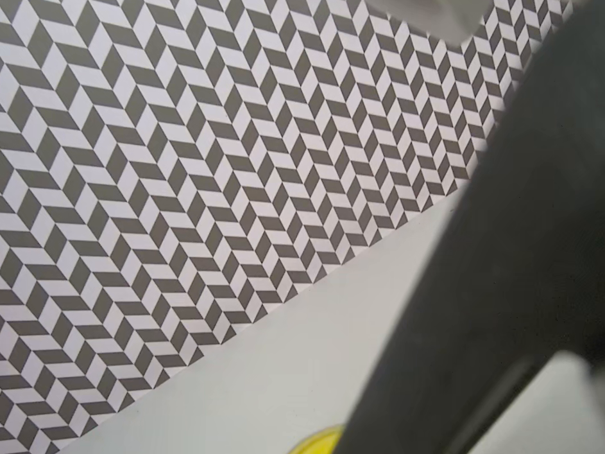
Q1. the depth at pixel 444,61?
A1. 63.2 centimetres

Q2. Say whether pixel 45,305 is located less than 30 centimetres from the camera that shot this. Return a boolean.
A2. False

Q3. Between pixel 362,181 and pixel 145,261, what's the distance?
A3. 30.5 centimetres

